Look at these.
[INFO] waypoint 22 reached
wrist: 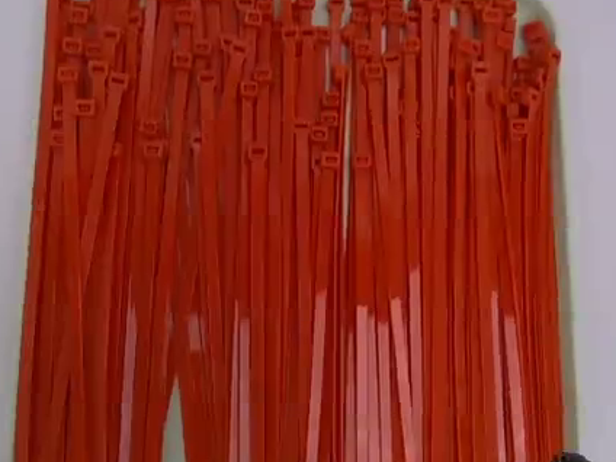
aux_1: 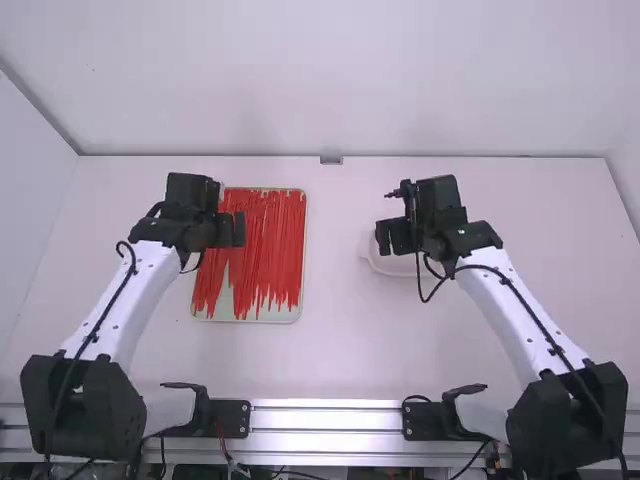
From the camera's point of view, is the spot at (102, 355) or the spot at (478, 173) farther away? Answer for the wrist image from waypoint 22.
spot at (478, 173)
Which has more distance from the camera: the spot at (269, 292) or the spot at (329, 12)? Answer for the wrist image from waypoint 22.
spot at (329, 12)
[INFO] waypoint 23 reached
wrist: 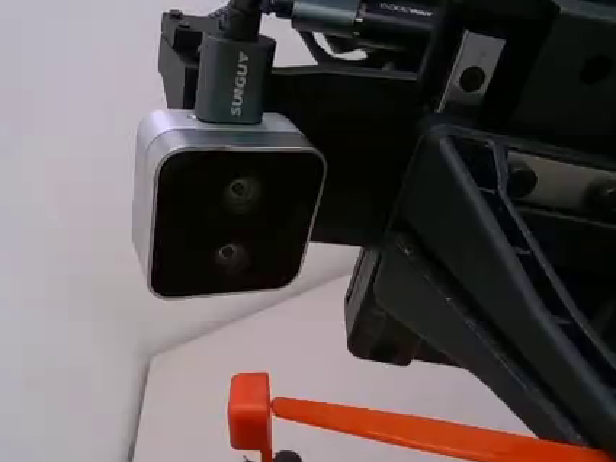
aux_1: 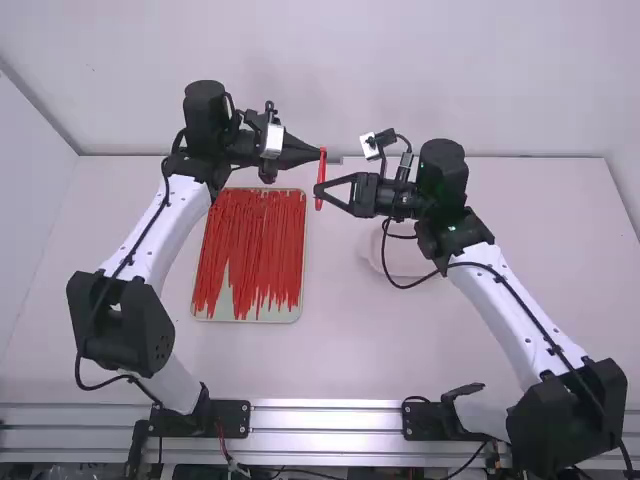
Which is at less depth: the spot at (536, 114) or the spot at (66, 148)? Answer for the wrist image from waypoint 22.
spot at (66, 148)
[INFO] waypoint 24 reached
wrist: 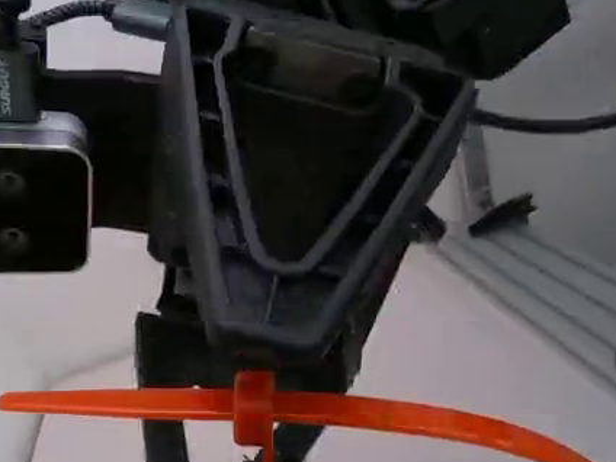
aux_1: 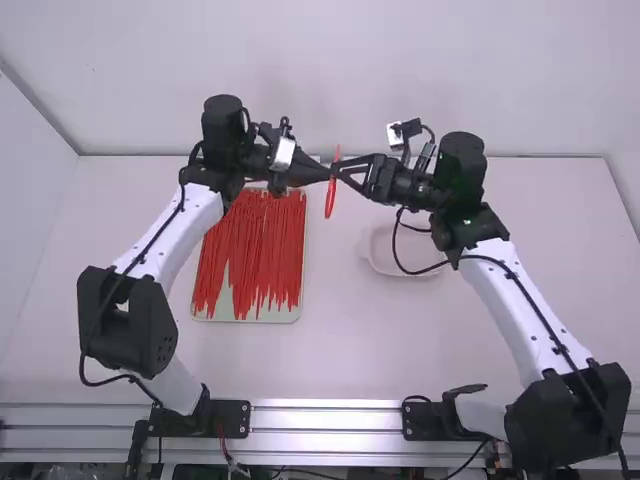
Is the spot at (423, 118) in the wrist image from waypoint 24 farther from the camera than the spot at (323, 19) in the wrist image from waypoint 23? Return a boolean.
false
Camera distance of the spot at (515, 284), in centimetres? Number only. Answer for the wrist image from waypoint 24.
76.0
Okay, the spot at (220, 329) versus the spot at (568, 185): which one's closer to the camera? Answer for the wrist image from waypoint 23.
spot at (568, 185)
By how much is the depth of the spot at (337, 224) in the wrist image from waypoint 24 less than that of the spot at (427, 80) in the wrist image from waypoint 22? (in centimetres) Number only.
21.1
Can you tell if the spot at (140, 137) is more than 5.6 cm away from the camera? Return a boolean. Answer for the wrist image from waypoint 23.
true
